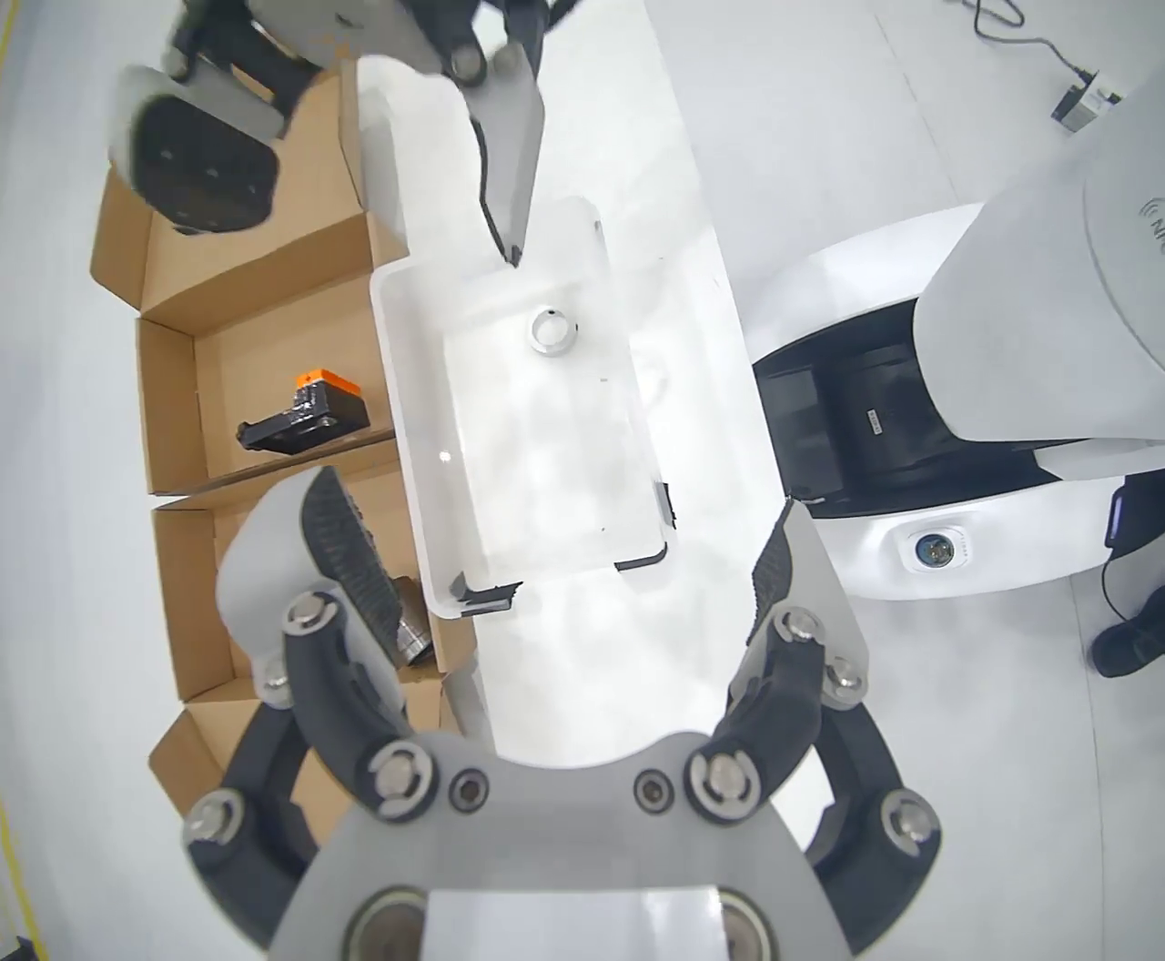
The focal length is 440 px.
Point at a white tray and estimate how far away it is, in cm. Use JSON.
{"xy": [528, 459], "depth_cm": 42.4}
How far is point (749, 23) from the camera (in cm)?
100.8
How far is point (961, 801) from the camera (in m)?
0.854
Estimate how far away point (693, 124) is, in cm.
102.6
